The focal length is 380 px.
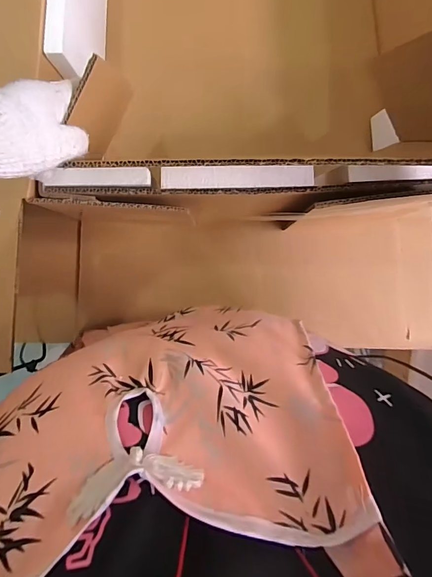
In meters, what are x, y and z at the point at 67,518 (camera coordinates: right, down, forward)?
(-0.069, 0.100, 0.202)

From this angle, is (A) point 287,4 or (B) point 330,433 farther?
(A) point 287,4

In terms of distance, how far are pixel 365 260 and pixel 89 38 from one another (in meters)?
0.523

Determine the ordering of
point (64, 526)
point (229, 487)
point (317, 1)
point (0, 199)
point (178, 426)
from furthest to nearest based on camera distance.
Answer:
point (317, 1)
point (0, 199)
point (178, 426)
point (229, 487)
point (64, 526)

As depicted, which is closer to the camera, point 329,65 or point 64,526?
point 64,526

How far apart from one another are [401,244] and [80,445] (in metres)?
0.517

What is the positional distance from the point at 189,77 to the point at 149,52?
0.081m

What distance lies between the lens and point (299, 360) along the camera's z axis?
0.284 metres

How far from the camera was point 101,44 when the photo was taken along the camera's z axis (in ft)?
1.728

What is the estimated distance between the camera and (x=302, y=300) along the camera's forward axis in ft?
1.959

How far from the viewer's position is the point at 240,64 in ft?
1.834

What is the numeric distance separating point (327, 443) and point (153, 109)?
500 mm

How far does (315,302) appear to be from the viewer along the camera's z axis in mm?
600

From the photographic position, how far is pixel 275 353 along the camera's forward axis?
286 mm

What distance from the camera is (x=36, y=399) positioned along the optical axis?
0.261m

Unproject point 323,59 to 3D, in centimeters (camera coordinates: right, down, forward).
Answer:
(17.3, -36.2, 54.5)

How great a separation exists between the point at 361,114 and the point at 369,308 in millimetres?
293

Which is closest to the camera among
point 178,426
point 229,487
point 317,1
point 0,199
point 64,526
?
point 64,526

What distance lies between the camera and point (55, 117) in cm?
28.0

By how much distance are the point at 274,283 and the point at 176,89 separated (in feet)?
1.117

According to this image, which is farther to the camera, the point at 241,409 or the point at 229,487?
the point at 241,409

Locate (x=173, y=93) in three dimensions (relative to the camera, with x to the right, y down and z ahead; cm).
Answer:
(-6.8, -31.3, 55.2)

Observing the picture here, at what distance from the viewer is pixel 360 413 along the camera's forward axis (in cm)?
26.4
